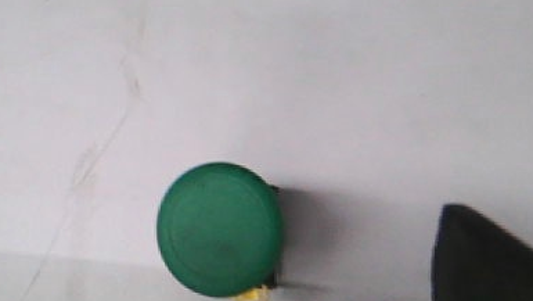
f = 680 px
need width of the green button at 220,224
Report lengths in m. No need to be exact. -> roughly 0.04 meters
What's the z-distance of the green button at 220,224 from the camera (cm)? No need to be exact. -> 20 centimeters, roughly.
